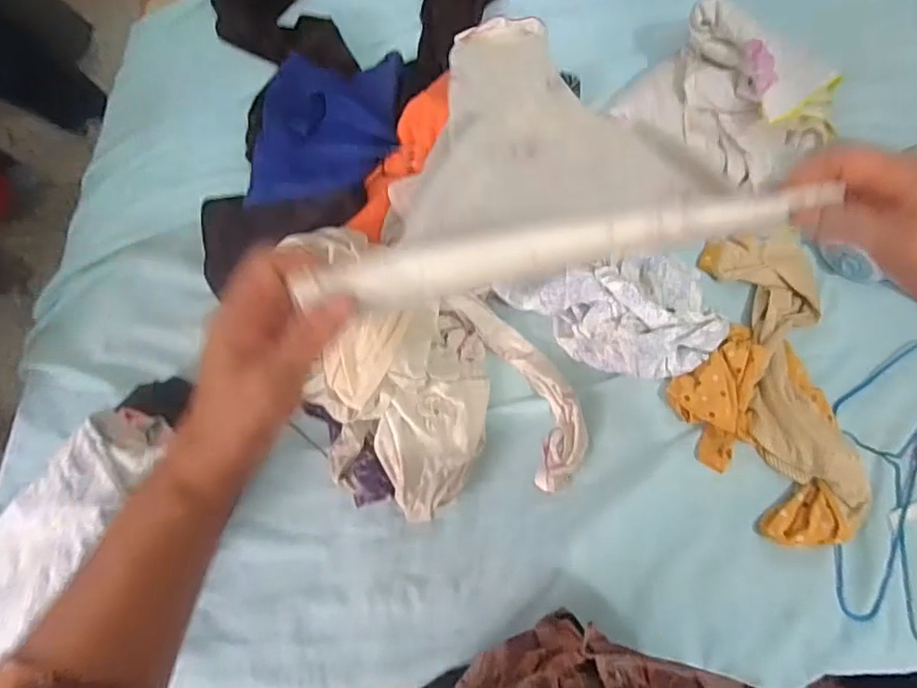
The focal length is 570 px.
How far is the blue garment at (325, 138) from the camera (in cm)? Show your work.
Edge pixels: (252, 142), (397, 142)
Real span ≈ 23.6 cm
Apparent span = 397 - 252 = 145 px
Distance from the camera = focal length · real span / apparent span = 570 · 23.6 / 145 = 92.8 cm
